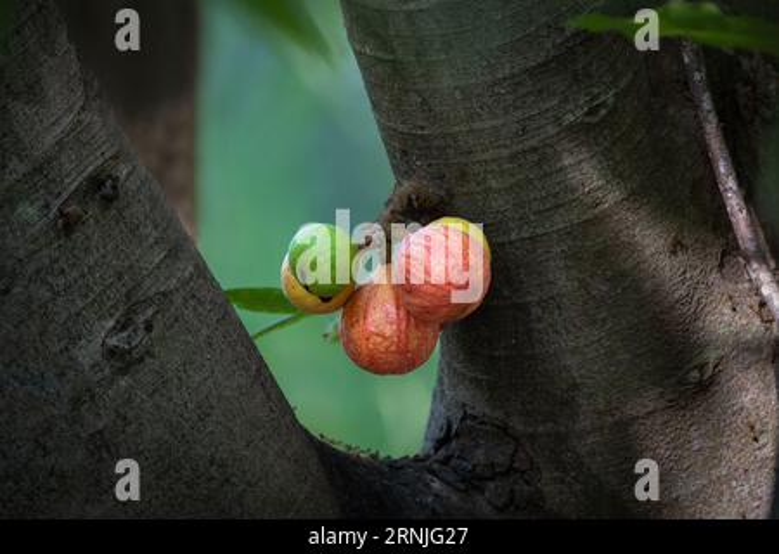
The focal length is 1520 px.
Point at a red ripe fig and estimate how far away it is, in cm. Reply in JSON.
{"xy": [385, 329], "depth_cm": 46.0}
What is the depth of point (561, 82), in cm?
45.6
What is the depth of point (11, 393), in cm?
42.2
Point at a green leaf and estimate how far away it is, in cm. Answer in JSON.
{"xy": [260, 300], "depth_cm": 52.3}
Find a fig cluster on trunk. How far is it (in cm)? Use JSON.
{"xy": [393, 291], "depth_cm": 46.3}
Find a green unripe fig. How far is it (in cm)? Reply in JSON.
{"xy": [322, 258], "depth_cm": 45.3}
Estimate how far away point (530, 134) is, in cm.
46.0
